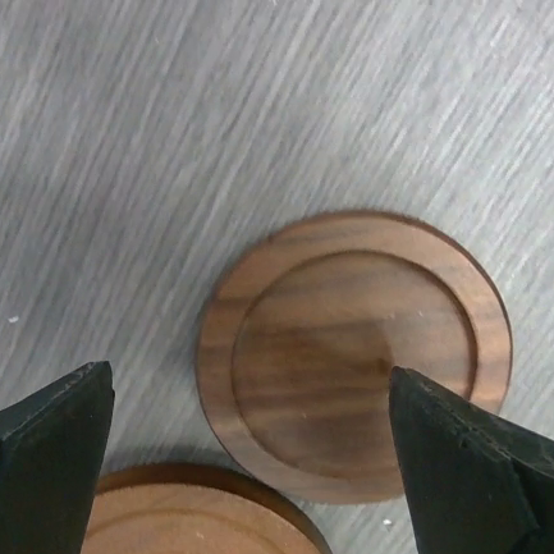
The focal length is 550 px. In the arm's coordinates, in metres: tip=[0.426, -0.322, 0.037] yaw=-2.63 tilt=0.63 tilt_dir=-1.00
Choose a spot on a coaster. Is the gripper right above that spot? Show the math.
Coaster: pixel (358, 297)
Spot straight below the gripper: (250, 365)
Offset right in the image ~ 0.030 m
Offset up in the image ~ 0.021 m
Image right, in the arm's axes = (cos(yaw), sin(yaw)) = (cos(-2.63), sin(-2.63)) = (-0.872, -0.490)
Image up, in the arm's axes = (-sin(yaw), cos(yaw)) = (0.490, -0.872)
Move = offset right * image right + offset up * image up = 0.030 * (-0.872, -0.490) + 0.021 * (0.490, -0.872) = (-0.016, -0.033) m
Goal = tip + move = (0.426, -0.322) + (-0.016, -0.033) = (0.410, -0.355) m
Distance to move = sqrt((-0.016)**2 + (-0.033)**2) = 0.037 m
Lined up (within 0.02 m)? 0.037 >= 0.02, so no
